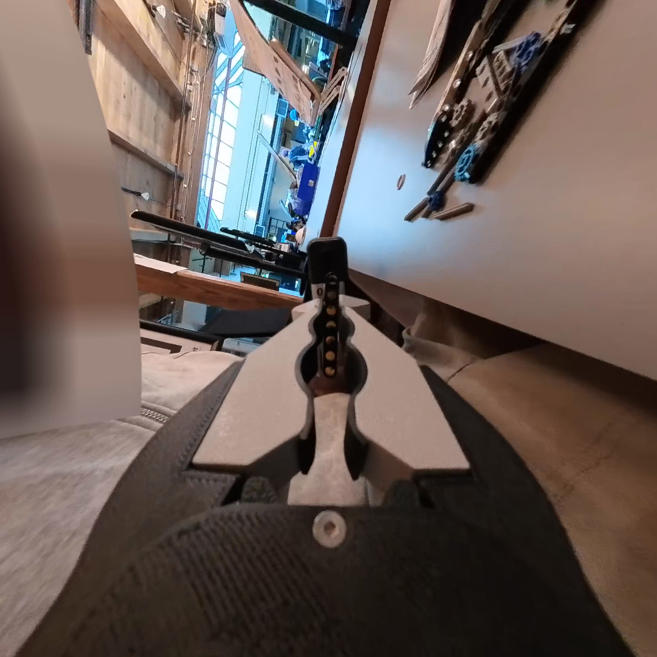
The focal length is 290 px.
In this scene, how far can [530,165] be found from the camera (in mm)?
137

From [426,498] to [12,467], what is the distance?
0.234 metres

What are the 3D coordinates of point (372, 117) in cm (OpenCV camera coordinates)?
(8.7, -41.3, 56.4)

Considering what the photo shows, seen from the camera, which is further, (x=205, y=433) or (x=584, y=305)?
(x=584, y=305)

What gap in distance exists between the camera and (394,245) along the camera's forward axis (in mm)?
294

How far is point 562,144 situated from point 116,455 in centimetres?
29.7

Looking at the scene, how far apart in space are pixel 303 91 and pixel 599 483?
4.732 ft

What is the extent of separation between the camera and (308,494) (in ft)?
0.583

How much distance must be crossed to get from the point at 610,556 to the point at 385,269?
25.6 cm

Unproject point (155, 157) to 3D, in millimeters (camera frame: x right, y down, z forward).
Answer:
(-2710, -2677, 4550)

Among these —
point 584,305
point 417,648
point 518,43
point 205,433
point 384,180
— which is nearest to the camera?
point 417,648

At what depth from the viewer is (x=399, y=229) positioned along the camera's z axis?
0.954ft

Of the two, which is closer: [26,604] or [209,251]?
[26,604]

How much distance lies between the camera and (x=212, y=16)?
4778 mm

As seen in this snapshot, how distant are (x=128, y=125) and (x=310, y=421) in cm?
562.3

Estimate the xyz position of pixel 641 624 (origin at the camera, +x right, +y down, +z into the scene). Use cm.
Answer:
(10.2, 9.6, 9.0)

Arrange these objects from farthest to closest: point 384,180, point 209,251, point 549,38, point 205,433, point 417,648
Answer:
1. point 209,251
2. point 384,180
3. point 549,38
4. point 205,433
5. point 417,648

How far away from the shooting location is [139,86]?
4.132 metres

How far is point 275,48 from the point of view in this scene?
103.8cm

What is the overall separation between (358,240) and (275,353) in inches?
15.63

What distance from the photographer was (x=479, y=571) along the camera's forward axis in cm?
4.4

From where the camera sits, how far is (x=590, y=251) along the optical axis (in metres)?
0.100

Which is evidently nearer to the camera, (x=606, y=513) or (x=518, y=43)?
(x=606, y=513)
